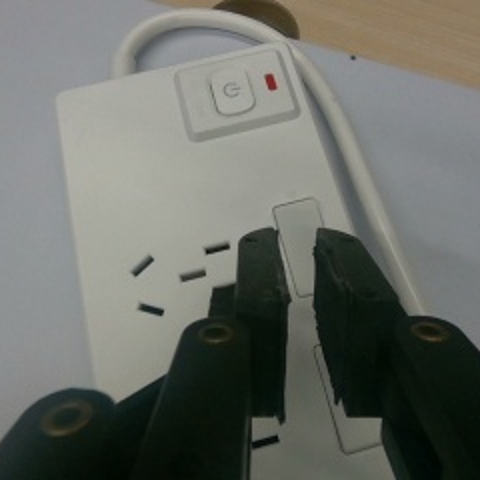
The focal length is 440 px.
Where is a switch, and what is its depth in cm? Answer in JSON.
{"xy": [231, 81], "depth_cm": 14.8}
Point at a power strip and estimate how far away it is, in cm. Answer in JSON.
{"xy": [197, 167], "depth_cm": 14.1}
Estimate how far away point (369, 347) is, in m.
0.07
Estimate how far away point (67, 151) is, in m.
0.14
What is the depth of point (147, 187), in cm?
13.9
